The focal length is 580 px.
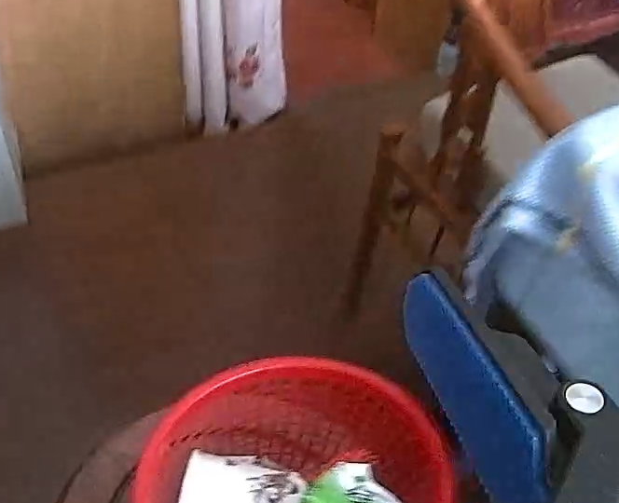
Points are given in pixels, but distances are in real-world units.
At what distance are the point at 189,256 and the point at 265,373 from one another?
878 mm

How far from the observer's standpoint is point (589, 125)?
315 millimetres

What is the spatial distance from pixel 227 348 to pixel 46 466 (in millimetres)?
408

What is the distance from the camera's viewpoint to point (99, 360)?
1037 mm

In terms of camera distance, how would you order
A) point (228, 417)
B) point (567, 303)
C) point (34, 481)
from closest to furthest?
point (567, 303) < point (228, 417) < point (34, 481)

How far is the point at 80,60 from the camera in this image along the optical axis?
141.0 cm

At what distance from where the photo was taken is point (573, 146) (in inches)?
11.86

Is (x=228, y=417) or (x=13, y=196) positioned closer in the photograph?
(x=228, y=417)

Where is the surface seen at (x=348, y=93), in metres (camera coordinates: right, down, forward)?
(0.145, -0.546, 1.968)

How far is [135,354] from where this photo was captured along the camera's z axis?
3.487 feet

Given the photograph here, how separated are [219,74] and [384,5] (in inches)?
40.59

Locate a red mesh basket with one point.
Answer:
[163, 451]

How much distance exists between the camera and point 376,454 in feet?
1.444

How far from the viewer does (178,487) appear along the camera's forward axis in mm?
386

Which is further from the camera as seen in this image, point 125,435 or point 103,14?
point 103,14

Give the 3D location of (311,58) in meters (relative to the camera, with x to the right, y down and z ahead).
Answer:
(0.022, -0.753, 2.175)

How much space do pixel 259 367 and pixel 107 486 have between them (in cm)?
22.4

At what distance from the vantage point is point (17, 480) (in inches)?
32.87
